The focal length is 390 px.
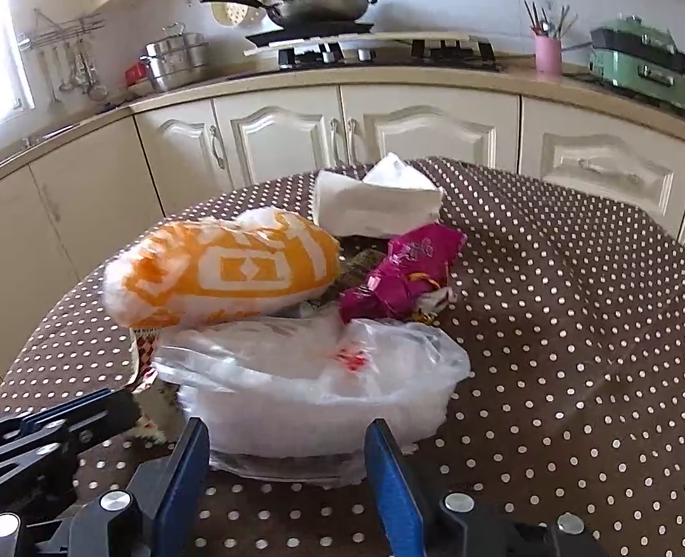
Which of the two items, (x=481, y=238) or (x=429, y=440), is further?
(x=481, y=238)

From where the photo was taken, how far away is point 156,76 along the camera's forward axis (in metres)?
1.374

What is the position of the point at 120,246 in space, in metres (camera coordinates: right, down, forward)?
(-0.790, -0.135, 1.251)

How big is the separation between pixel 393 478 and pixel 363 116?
34.85 inches

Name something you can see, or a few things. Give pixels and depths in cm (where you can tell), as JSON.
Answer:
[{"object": "clear bag", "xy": [317, 372]}, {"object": "beige counter", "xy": [412, 79], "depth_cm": 75.4}, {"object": "table", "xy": [602, 330], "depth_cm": 19.0}, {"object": "bowl", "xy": [307, 414], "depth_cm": 11.8}]

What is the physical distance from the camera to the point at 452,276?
0.800 ft

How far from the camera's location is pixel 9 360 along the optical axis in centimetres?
88.6

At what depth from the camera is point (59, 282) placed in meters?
1.042

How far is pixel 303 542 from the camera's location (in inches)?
4.47

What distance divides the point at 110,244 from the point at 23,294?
14.61 inches

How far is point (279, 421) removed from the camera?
0.388 ft

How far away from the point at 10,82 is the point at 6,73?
0.057m

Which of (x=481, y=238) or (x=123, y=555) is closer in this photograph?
(x=123, y=555)

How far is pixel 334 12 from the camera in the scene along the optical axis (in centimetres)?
96.2

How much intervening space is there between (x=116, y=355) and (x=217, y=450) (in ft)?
0.400

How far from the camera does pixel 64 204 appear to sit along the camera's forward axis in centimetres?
101.2

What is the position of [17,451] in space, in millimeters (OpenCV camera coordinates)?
(-101, 52, 82)

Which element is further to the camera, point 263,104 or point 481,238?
point 263,104
